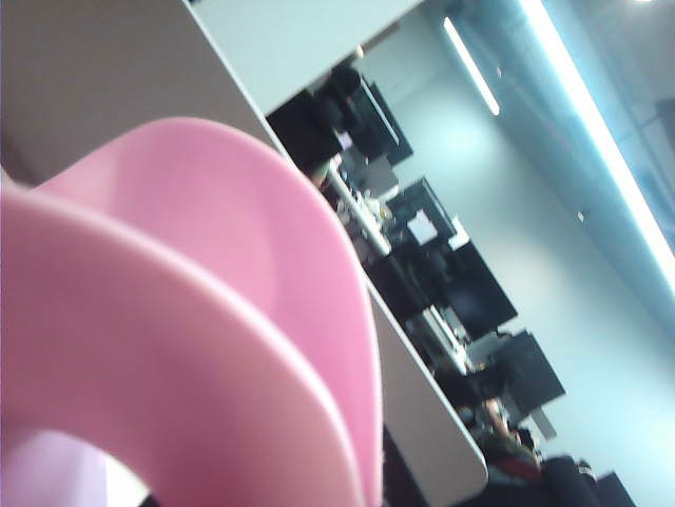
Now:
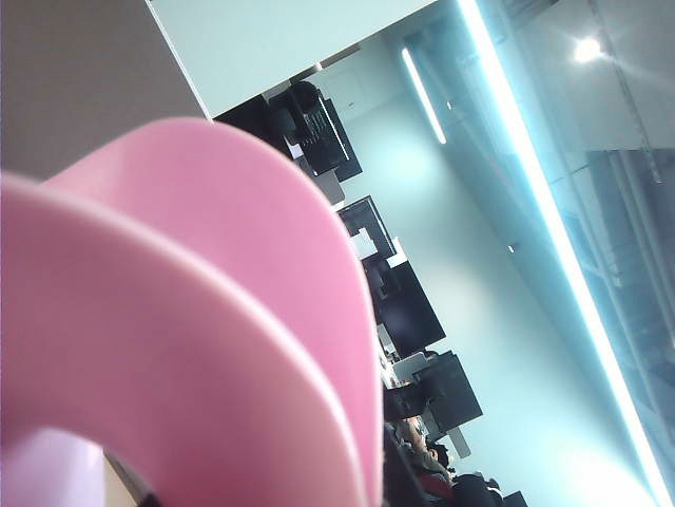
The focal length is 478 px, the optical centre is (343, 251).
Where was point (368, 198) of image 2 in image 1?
[423, 179]
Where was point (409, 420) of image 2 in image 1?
[488, 405]
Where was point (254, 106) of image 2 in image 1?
[301, 100]
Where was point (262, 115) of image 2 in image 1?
[309, 108]
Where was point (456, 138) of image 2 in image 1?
[509, 106]
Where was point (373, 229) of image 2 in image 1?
[431, 212]
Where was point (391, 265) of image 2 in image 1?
[454, 247]
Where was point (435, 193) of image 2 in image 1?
[492, 167]
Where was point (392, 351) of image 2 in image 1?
[463, 334]
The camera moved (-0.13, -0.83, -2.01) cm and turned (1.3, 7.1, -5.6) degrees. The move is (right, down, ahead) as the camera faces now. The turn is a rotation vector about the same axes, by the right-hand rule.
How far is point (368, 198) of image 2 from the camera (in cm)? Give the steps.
In image 1: (423, 179)
Lens distortion: small
With the camera's turn undone = (423, 179) rotated by (-1.3, -7.1, 5.6) degrees = (369, 196)
Shift in y = 196 - 198 = -2 px, too small to triangulate
Depth ≈ 368.0 cm
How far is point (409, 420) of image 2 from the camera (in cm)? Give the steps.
In image 1: (488, 405)
Lens distortion: small
With the camera's turn undone = (488, 405) rotated by (-1.3, -7.1, 5.6) degrees = (411, 423)
Shift in y = 423 - 420 = 3 px, too small to triangulate
Depth ≈ 360.2 cm
